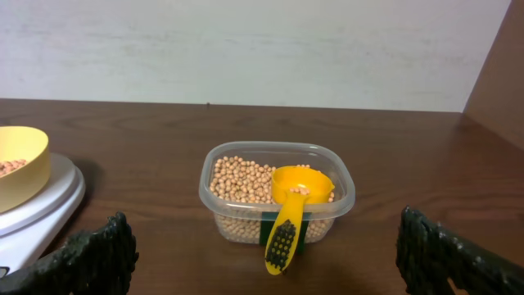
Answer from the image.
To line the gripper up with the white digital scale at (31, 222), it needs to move 9.1 in left.
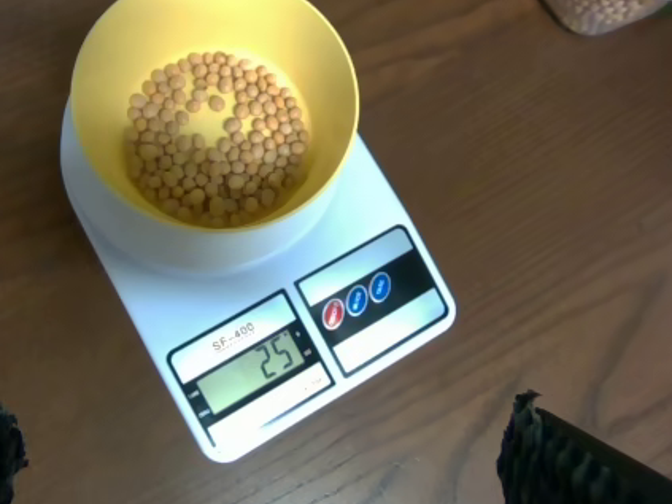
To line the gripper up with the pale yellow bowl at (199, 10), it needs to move 1.2 in left.
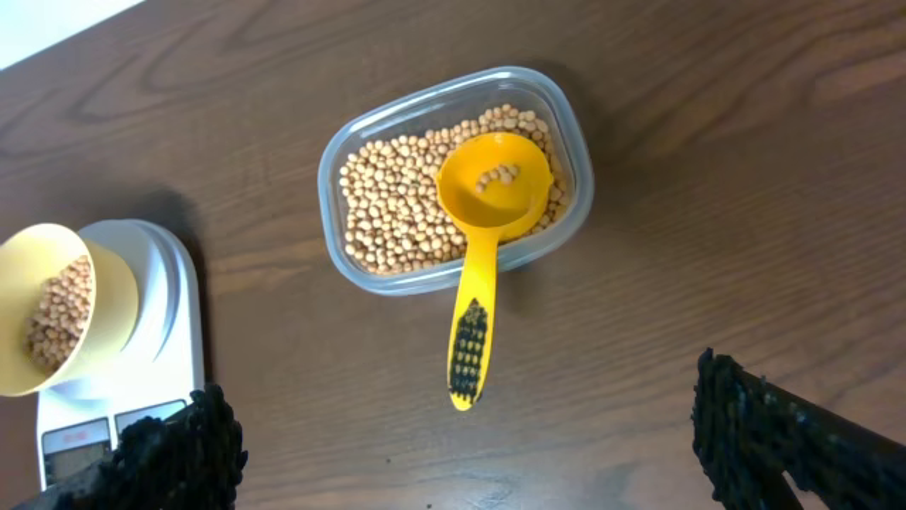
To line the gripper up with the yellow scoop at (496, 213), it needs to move 1.1 in right.
